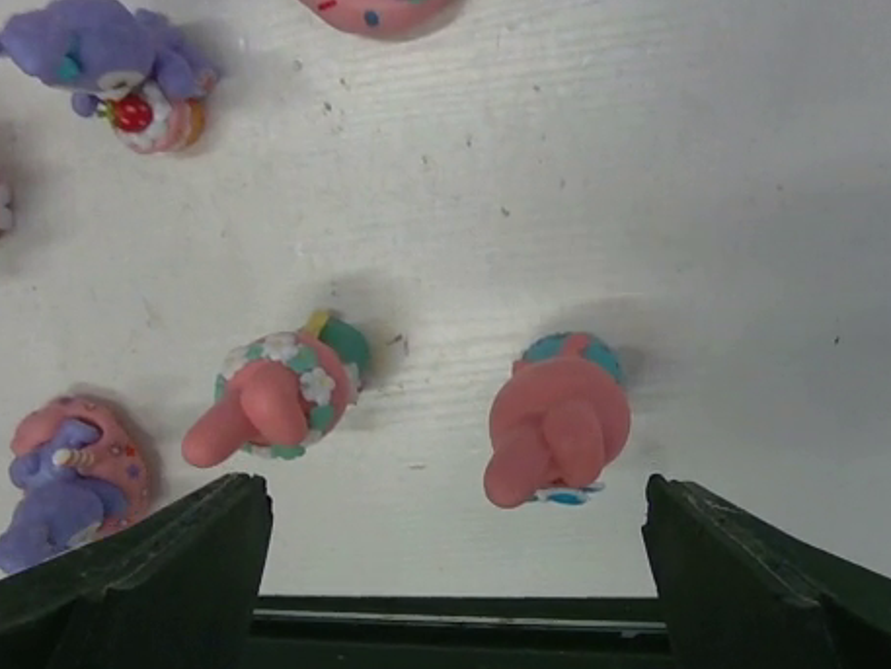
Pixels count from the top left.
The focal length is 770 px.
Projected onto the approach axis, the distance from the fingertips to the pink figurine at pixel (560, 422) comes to 41 mm.
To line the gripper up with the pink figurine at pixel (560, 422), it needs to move 31 mm to the right.
